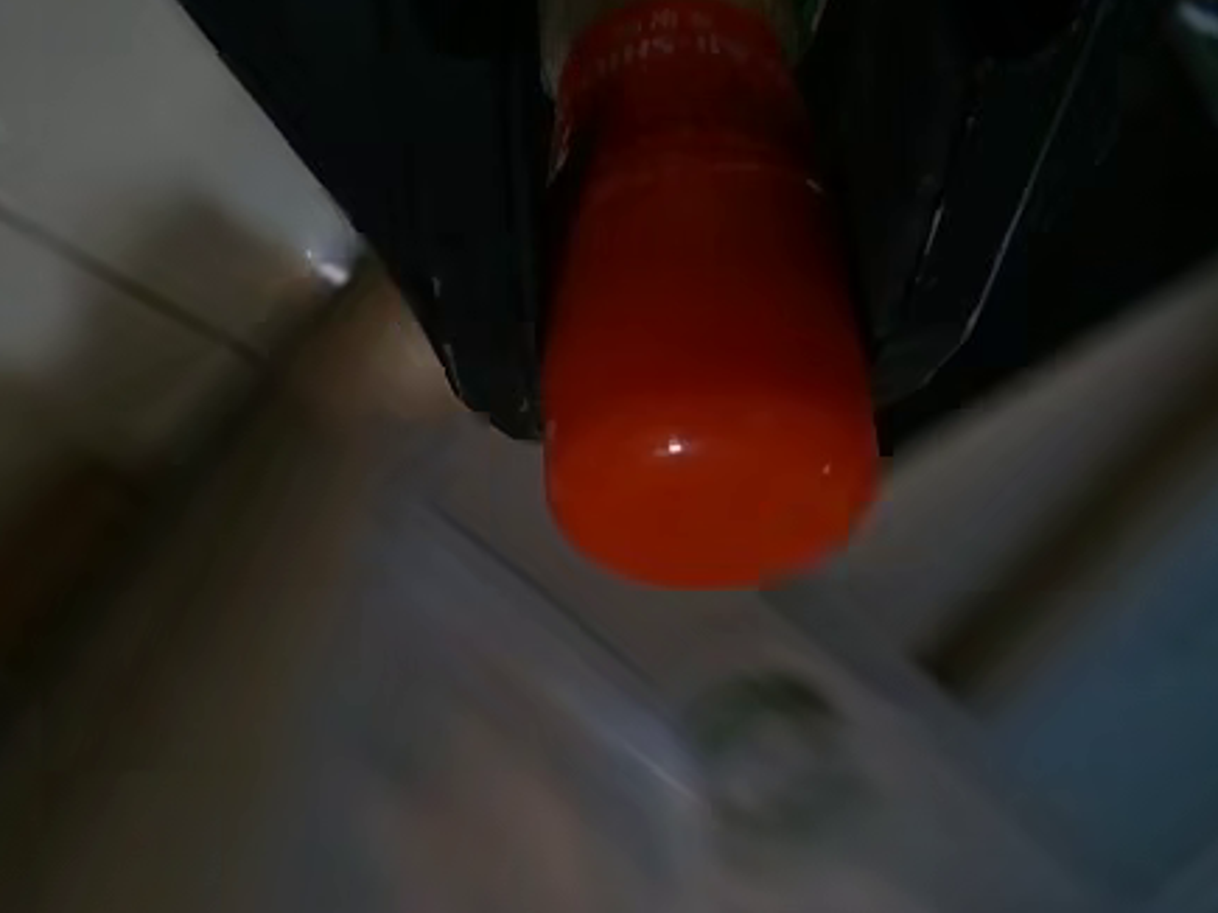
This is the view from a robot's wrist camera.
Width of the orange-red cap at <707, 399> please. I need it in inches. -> roughly 0.8 inches
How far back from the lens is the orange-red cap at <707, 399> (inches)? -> roughly 2.7 inches
